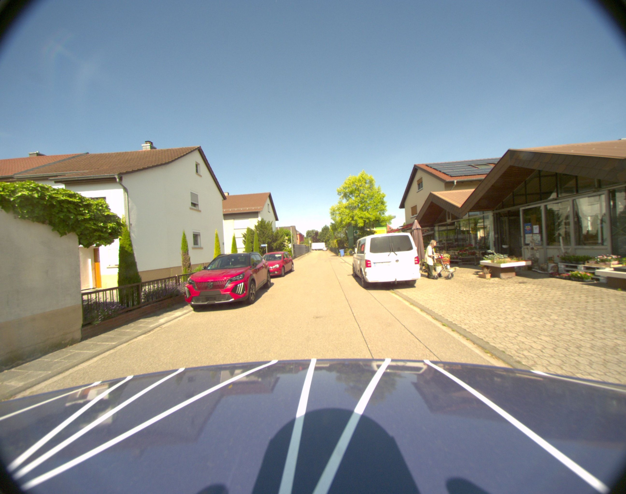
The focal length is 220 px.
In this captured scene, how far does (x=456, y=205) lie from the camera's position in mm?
12006

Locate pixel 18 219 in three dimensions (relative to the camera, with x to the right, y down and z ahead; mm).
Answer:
(-4421, -442, 3283)

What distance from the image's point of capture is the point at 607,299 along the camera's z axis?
534cm

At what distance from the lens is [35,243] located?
3.59m

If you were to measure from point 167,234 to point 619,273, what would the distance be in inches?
698

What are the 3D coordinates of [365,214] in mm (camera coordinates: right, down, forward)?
(6794, -4616, 29205)

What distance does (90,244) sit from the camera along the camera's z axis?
4.20 metres

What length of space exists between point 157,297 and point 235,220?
2654 cm

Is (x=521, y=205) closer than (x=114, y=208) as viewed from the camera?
No

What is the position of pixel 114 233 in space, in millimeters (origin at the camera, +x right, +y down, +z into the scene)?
(-4195, -344, 4607)

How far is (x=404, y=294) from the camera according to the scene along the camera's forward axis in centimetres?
721

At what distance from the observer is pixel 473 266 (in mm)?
12745

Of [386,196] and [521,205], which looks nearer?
[521,205]

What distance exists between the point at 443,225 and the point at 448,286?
30.4 feet

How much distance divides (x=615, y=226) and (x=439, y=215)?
31.7 feet

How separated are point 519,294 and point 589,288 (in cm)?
184

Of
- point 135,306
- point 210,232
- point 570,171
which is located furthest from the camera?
point 210,232

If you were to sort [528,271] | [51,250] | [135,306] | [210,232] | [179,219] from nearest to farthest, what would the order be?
[51,250] → [135,306] → [528,271] → [179,219] → [210,232]

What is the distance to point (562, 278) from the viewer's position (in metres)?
6.98

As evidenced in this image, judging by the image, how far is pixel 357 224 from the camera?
32752mm

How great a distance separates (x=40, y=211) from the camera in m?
3.47

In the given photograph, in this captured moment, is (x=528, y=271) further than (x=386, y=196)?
No

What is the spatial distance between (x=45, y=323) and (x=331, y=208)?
98.3 ft
